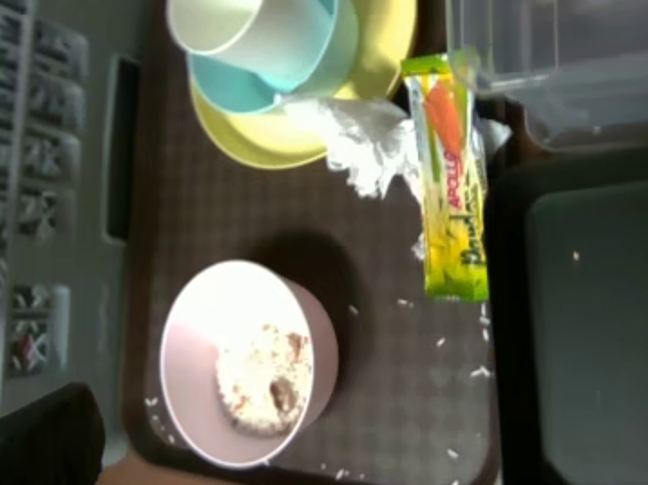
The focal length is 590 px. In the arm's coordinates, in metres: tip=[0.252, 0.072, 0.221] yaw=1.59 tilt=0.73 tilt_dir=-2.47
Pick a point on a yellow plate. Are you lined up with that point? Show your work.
Yellow plate: at (263, 142)
Going straight down, the gripper lands at: (604, 346)
Error right in the image ≈ -0.221 m
Error up in the image ≈ 0.131 m
Image right, in the arm's axes = (cos(yaw), sin(yaw)) = (cos(1.59), sin(1.59)) = (-0.019, 1.000)
Image up, in the arm's axes = (-sin(yaw), cos(yaw)) = (-1.000, -0.019)
Move = error right · image right + error up · image up = -0.221 · (-0.019, 1.000) + 0.131 · (-1.000, -0.019) = (-0.127, -0.223) m
New position = tip + move = (0.252, 0.072) + (-0.127, -0.223) = (0.125, -0.151) m
Length of the move = √((-0.127)² + (-0.223)²) = 0.257 m
Lined up (within 0.02 m)? 0.257 ≥ 0.02, so no
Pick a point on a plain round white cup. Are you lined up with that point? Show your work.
Plain round white cup: at (257, 35)
Going straight down, the gripper lands at: (604, 346)
Error right in the image ≈ -0.164 m
Error up in the image ≈ 0.167 m
Image right, in the arm's axes = (cos(yaw), sin(yaw)) = (cos(1.59), sin(1.59)) = (-0.019, 1.000)
Image up, in the arm's axes = (-sin(yaw), cos(yaw)) = (-1.000, -0.019)
Move = error right · image right + error up · image up = -0.164 · (-0.019, 1.000) + 0.167 · (-1.000, -0.019) = (-0.164, -0.167) m
New position = tip + move = (0.252, 0.072) + (-0.164, -0.167) = (0.088, -0.095) m
Length of the move = √((-0.164)² + (-0.167)²) = 0.234 m
Lined up (within 0.02 m)? 0.234 ≥ 0.02, so no
